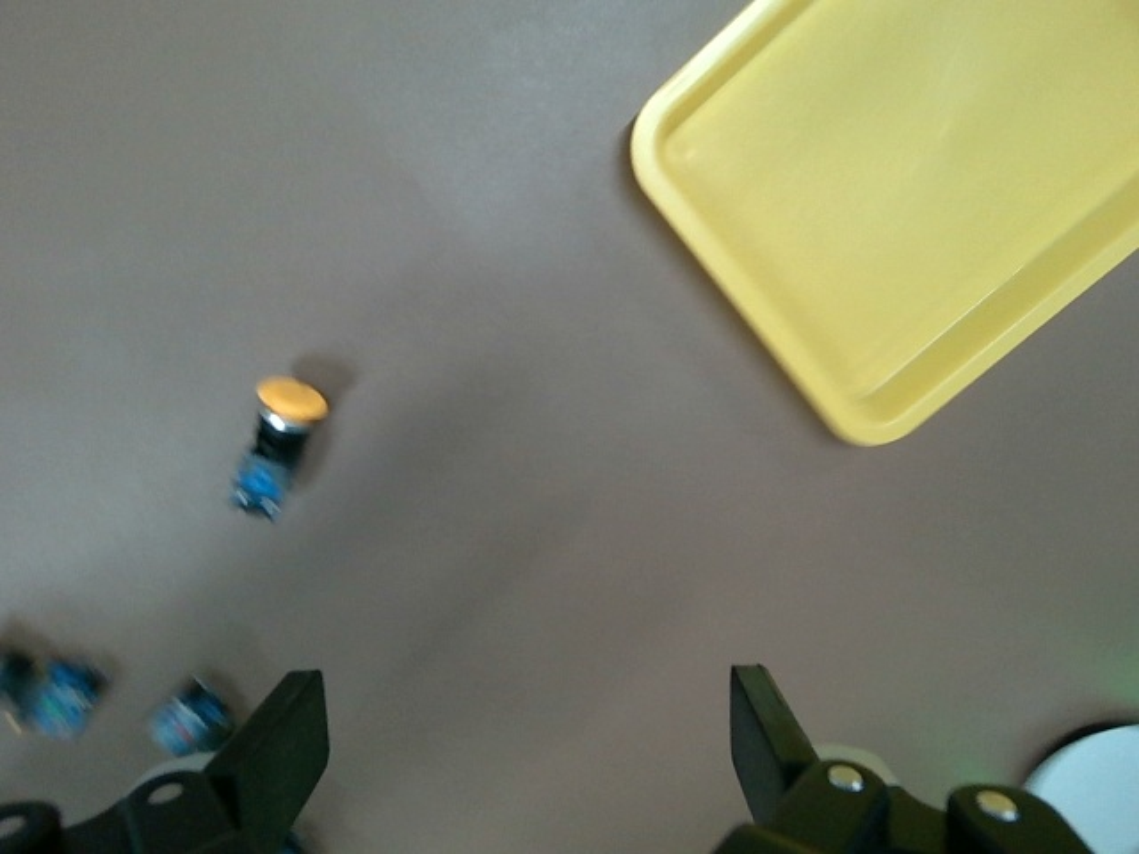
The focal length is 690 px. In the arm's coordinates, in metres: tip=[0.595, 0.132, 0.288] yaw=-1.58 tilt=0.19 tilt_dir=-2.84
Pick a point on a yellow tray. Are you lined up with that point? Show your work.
Yellow tray: at (899, 178)
Going straight down, the gripper lands at: (524, 392)
Offset right in the image ≈ 0.234 m
Offset up in the image ≈ 0.128 m
Image right, in the arm's axes = (cos(yaw), sin(yaw)) = (cos(-1.58), sin(-1.58)) = (-0.009, -1.000)
Image up, in the arm's axes = (-sin(yaw), cos(yaw)) = (1.000, -0.009)
Move = offset right × image right + offset up × image up = 0.234 × (-0.009, -1.000) + 0.128 × (1.000, -0.009) = (0.126, -0.235) m
Target = tip + move = (0.595, 0.132) + (0.126, -0.235) = (0.721, -0.103) m
Length of the move = √(0.126² + (-0.235)²) = 0.267 m
Lined up (within 0.02 m)? 0.267 ≥ 0.02, so no
